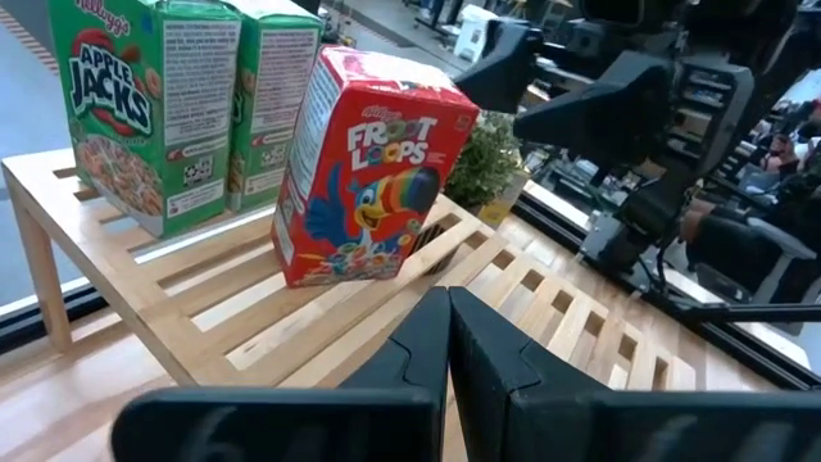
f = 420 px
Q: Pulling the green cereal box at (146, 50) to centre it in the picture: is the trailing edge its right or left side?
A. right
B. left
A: B. left
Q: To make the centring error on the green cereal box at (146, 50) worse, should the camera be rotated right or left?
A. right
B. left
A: A. right
